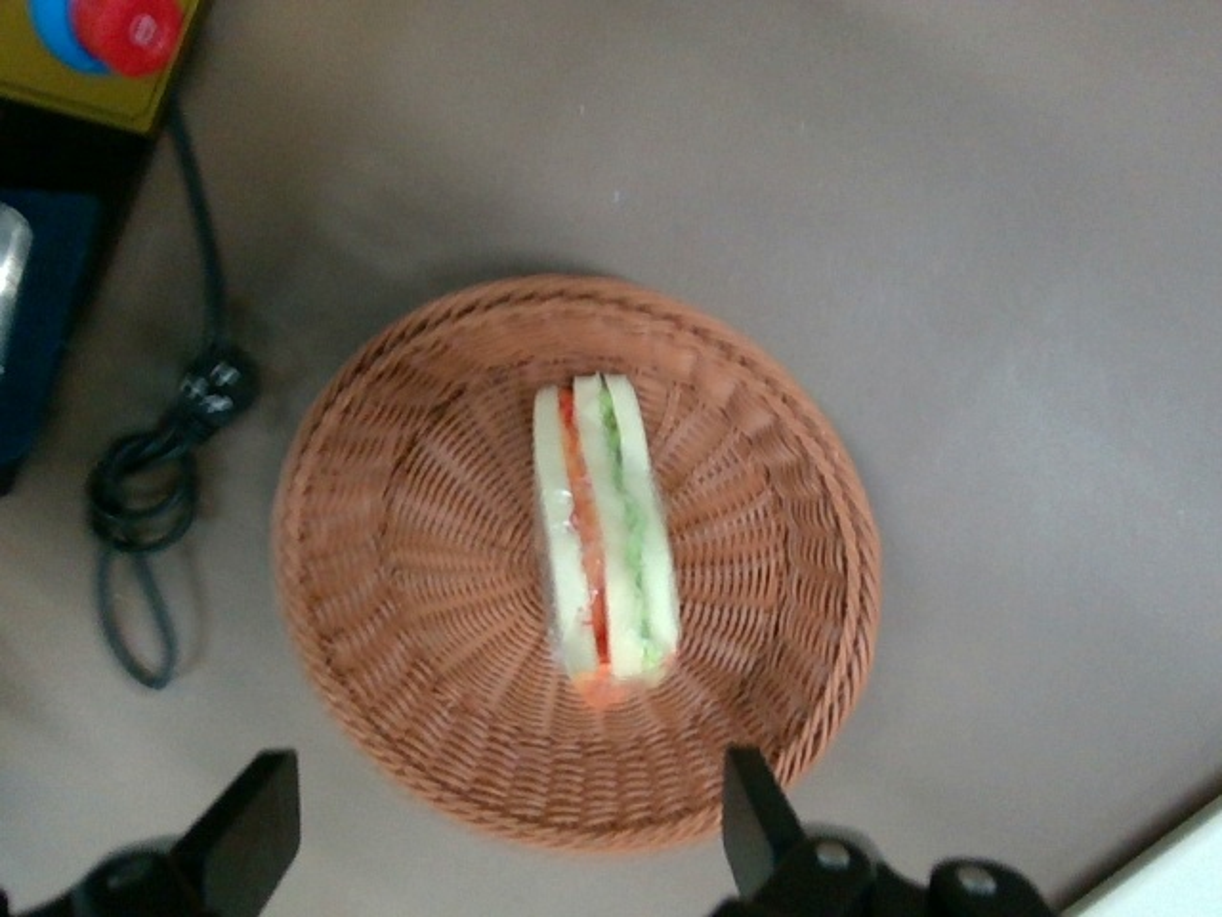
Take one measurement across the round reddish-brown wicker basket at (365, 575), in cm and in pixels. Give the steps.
Actual span ≈ 28.3 cm
Edges: (336, 715), (818, 409)
Apparent span = √((818 - 336)² + (715 - 409)²) = 571 px
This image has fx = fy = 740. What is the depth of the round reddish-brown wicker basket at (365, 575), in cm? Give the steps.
Distance = focal length × actual span / apparent span = 740 × 28.3 / 571 = 36.7 cm
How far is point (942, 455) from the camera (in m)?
0.369
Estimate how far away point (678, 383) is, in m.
0.364
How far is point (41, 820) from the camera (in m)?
0.495
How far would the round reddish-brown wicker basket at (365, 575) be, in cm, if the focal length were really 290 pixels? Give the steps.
Distance = focal length × actual span / apparent span = 290 × 28.3 / 571 = 14.4 cm
